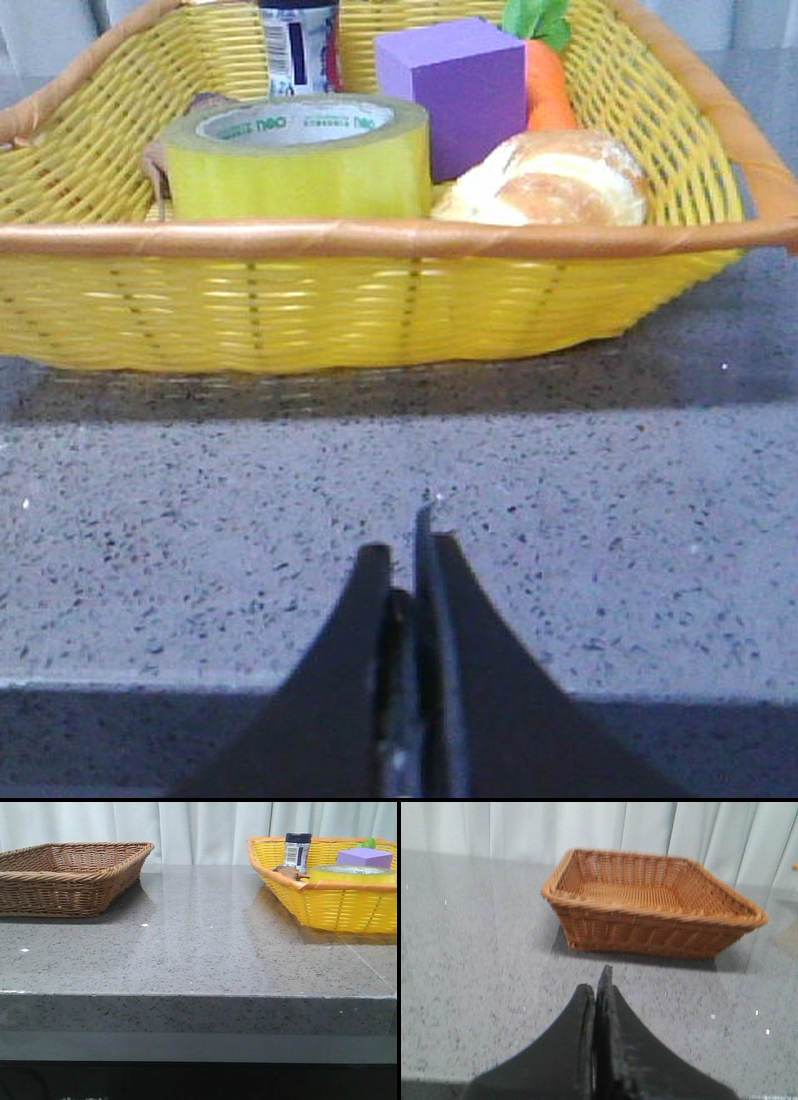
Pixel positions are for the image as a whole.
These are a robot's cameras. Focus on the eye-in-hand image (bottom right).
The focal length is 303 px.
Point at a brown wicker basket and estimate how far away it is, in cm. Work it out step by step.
Pixel: (649, 907)
Endpoints: (543, 896), (766, 913)
Apparent span = sqrt((766 - 543)^2 + (913 - 896)^2) = 224 px
True span ≈ 23.3 cm
Depth = focal length * true span / apparent span = 303 * 23.3 / 224 = 31.5 cm
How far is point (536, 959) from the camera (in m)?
0.319
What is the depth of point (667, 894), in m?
0.560
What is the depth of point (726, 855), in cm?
75.8
